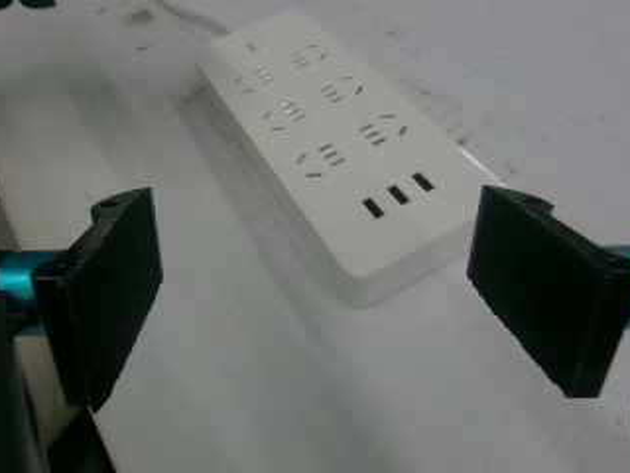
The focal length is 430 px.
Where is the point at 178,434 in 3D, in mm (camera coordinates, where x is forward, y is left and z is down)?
(181, 60, 86)

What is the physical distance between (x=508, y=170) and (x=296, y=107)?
124mm

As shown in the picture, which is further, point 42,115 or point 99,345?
point 42,115

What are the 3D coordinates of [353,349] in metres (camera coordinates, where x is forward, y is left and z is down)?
(0.196, -0.017, 0.051)

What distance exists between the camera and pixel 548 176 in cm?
24.1

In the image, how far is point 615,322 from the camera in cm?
7.7

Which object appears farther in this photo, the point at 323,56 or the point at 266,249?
the point at 323,56

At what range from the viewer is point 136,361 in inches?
7.93

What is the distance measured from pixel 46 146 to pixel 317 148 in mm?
212

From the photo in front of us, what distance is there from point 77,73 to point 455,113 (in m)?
0.305

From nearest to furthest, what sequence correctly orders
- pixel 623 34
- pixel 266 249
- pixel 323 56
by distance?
pixel 266 249
pixel 323 56
pixel 623 34

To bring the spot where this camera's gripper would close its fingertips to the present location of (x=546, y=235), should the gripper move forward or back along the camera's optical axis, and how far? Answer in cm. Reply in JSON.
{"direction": "back", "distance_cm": 2.6}

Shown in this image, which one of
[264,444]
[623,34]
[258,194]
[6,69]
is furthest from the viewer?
[6,69]

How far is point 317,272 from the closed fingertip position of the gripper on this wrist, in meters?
0.108

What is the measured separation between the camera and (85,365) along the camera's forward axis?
2.87 inches

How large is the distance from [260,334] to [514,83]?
8.92 inches

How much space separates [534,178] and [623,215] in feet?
0.143

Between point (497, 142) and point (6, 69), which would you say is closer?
point (497, 142)

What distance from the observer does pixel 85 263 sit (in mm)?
74

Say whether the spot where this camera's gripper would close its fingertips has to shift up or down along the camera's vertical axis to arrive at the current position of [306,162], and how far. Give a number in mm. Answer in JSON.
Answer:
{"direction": "up", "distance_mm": 45}

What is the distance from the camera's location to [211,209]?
250mm

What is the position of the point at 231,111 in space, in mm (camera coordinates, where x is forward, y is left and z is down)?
(254, 51, -75)

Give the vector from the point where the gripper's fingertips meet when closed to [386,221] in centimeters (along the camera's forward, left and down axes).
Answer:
(8.5, -3.2, -1.3)

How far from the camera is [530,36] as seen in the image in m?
0.311

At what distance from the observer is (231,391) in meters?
0.190

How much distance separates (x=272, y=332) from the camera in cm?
20.4

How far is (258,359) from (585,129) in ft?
0.737
